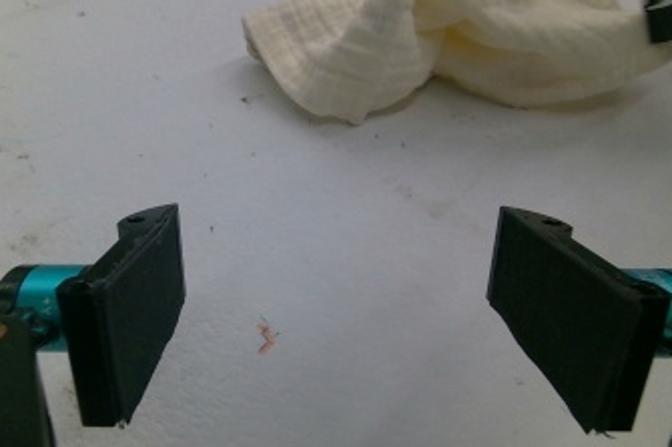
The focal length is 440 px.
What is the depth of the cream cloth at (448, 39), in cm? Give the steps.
Physical size ~ 19.0 cm
Endpoints: (258, 56), (644, 22)
Size in pixels = sqrt((644 - 258)**2 + (56 - 22)**2) = 387 px
Depth = focal length * physical size / size in pixels = 440 * 19.0 / 387 = 21.6 cm
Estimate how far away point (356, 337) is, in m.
0.16
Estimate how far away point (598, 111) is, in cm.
24.2
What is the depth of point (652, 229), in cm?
19.0
